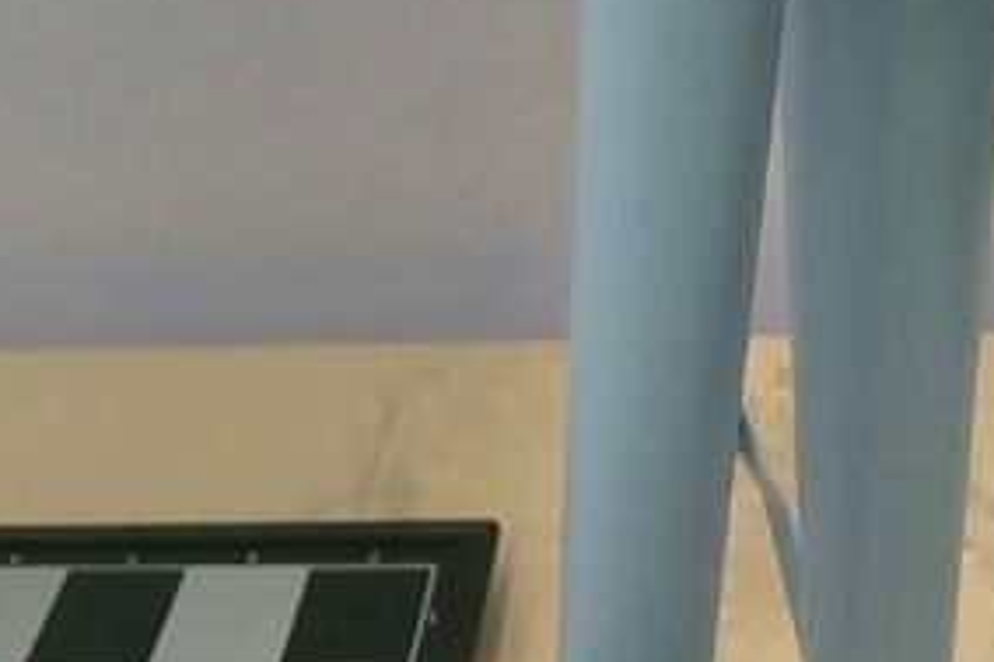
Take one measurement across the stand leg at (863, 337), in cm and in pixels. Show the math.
Real size ~ 1.8 cm
Edge pixels: (796, 332), (977, 347)
Apparent size = sqrt((977 - 796)**2 + (347 - 332)**2) = 182 px
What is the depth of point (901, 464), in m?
0.155
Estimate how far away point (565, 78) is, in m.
0.465
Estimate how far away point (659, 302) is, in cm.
10.6
